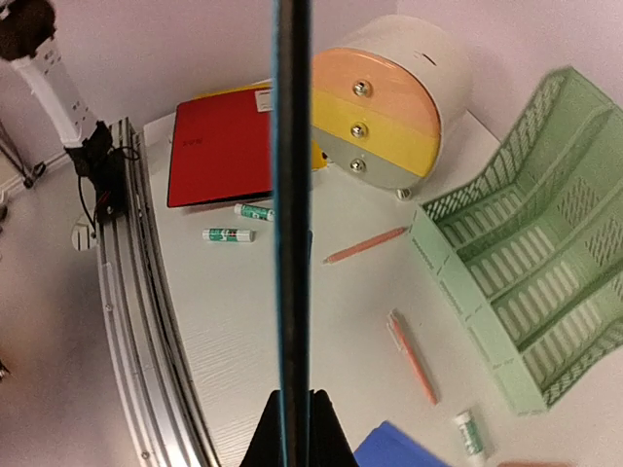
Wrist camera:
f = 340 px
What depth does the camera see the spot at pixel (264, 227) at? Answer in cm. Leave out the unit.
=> 54.4
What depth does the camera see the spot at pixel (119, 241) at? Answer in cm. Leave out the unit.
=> 54.2
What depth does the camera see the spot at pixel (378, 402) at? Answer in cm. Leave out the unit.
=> 39.5
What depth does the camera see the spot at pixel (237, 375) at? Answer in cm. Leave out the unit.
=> 42.8
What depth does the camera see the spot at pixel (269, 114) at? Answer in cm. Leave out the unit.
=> 65.8
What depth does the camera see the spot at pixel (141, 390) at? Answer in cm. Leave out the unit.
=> 40.7
